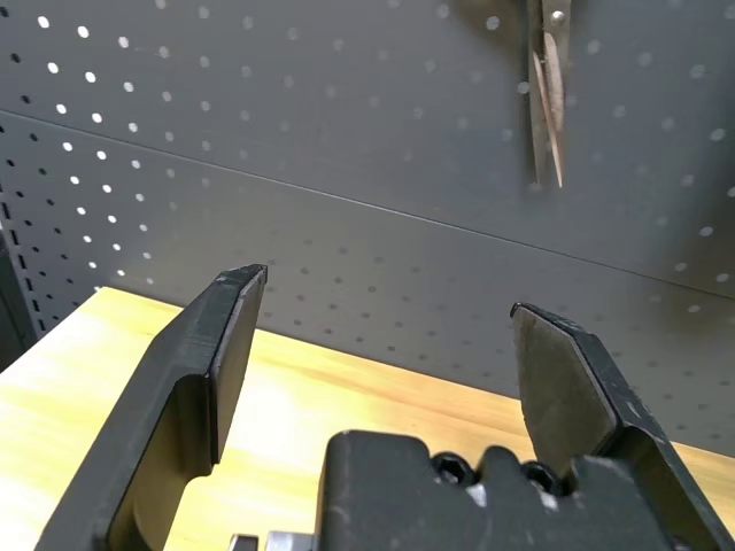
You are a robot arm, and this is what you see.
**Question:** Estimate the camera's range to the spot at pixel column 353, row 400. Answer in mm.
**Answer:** 304 mm

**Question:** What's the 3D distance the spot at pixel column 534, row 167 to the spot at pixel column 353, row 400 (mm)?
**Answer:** 183 mm

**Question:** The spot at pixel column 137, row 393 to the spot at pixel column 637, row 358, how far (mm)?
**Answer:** 305 mm

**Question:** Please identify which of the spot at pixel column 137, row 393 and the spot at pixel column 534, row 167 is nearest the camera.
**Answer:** The spot at pixel column 137, row 393

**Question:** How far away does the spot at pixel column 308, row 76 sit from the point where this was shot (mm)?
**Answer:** 226 mm

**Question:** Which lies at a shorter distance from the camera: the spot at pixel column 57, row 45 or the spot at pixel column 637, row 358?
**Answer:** The spot at pixel column 57, row 45

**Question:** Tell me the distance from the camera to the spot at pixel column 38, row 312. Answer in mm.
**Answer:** 374 mm

